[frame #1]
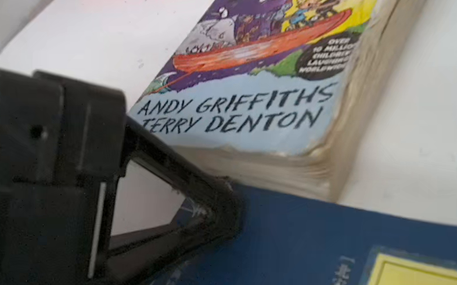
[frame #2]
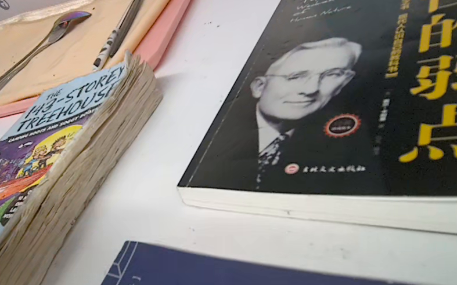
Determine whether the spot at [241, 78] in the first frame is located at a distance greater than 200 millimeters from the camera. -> no
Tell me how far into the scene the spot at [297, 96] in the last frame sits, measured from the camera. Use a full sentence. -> The spot at [297, 96] in the last frame has a depth from the camera of 214 millimeters.
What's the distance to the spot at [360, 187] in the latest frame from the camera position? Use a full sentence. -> From the lens, the spot at [360, 187] in the latest frame is about 155 millimeters away.
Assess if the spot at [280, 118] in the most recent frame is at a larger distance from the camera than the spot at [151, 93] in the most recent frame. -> no
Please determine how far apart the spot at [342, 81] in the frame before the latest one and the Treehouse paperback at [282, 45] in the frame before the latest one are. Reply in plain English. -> Straight-line distance, the spot at [342, 81] in the frame before the latest one to the Treehouse paperback at [282, 45] in the frame before the latest one: 39 millimeters.
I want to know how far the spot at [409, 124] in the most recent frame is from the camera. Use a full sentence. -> The z-distance from the camera to the spot at [409, 124] in the most recent frame is 174 millimeters.
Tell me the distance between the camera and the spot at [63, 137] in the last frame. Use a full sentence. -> The depth of the spot at [63, 137] in the last frame is 217 millimeters.
